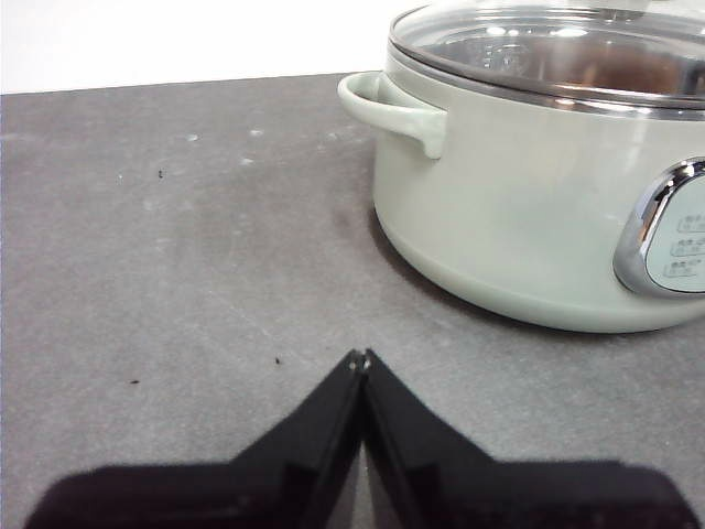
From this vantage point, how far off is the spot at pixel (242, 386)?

260 mm.

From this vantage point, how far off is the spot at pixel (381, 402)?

99 mm.

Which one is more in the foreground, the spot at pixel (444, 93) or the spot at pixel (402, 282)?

The spot at pixel (444, 93).

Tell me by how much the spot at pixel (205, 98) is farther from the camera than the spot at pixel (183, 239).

258 mm.

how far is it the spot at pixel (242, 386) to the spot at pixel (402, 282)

125 mm.

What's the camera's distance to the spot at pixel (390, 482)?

85 mm.

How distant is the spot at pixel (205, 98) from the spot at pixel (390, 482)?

627 mm.

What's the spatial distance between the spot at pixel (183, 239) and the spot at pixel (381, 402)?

305 mm.

